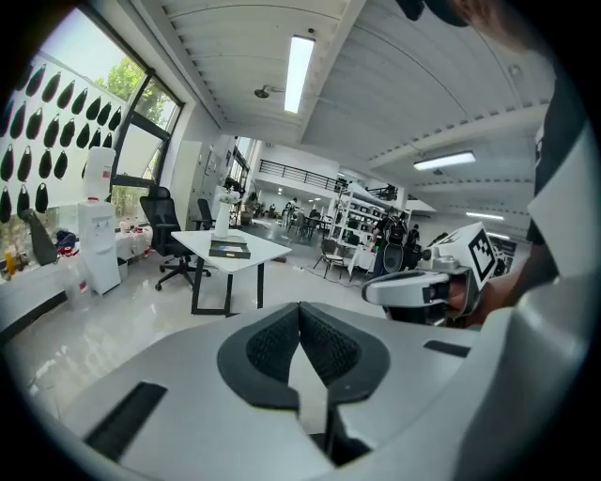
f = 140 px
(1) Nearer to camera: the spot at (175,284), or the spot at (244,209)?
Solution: the spot at (175,284)
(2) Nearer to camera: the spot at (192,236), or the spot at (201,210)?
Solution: the spot at (192,236)
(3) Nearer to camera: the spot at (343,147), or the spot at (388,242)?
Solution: the spot at (388,242)
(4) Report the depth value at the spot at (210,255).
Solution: roughly 0.71 m
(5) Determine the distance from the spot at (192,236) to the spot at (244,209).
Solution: roughly 3.62 m
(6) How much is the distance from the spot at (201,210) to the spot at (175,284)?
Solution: roughly 1.04 m
